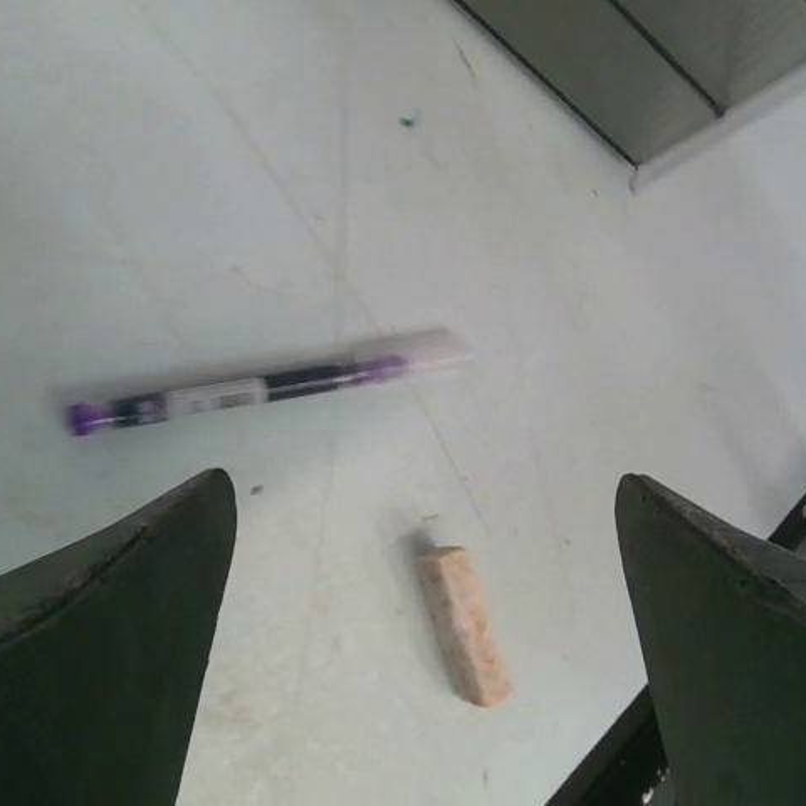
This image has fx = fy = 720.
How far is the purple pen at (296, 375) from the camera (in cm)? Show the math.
True span: about 14.6 cm
Endpoints: (66, 418), (467, 345)
Span in pixels = sqrt((467 - 66)^2 + (418 - 345)^2) = 408 px
Distance = focal length * true span / span in pixels = 720 * 14.6 / 408 = 25.8 cm
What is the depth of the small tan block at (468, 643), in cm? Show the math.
True span: about 5.6 cm
Endpoints: (438, 547), (488, 706)
Span in pixels = sqrt((488 - 438)^2 + (706 - 547)^2) = 167 px
Distance = focal length * true span / span in pixels = 720 * 5.6 / 167 = 24.1 cm
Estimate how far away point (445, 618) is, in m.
0.251
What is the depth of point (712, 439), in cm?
34.8
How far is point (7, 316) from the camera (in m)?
0.211
